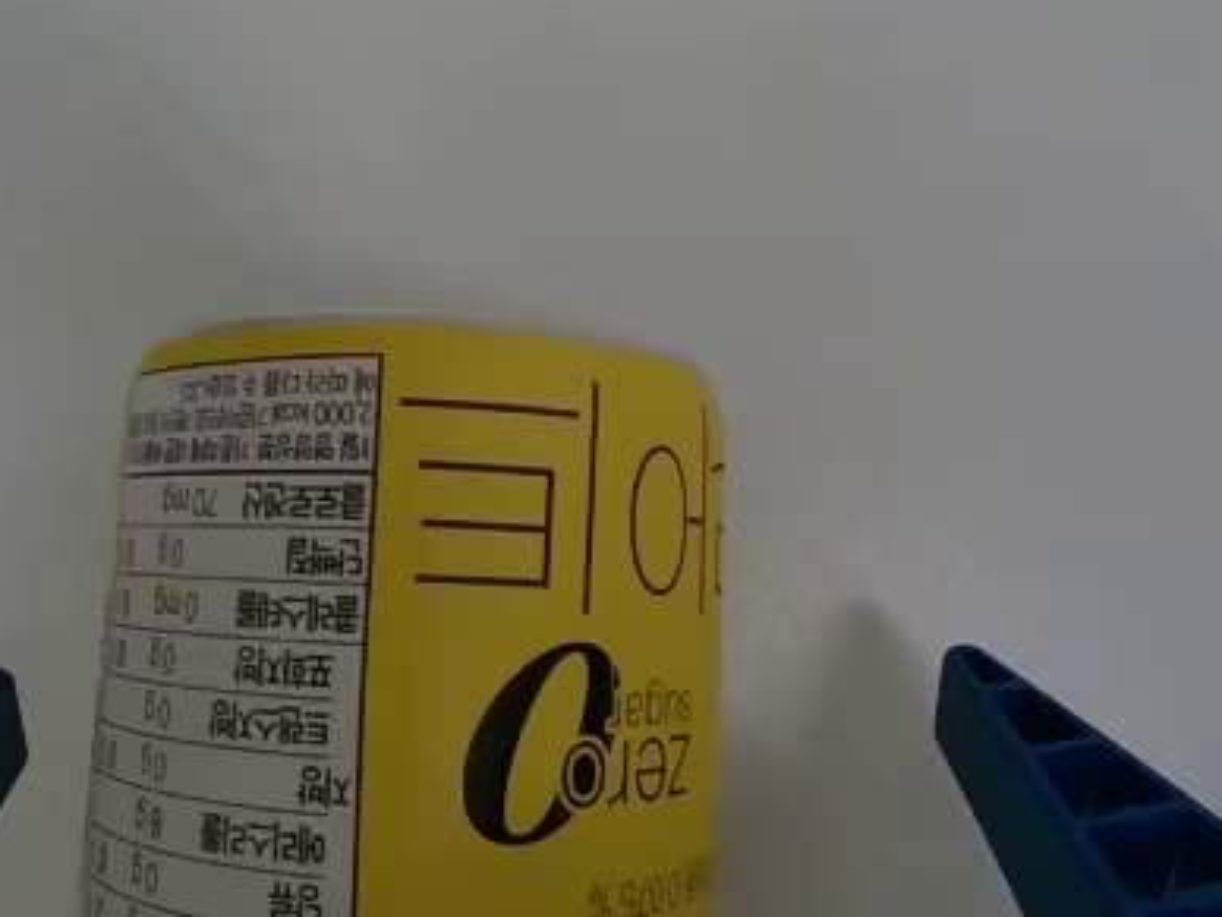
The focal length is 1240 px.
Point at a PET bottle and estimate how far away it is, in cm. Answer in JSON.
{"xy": [414, 748], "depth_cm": 10.2}
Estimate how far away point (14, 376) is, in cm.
17.1
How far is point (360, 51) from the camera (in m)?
0.176
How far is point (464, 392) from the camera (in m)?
0.107
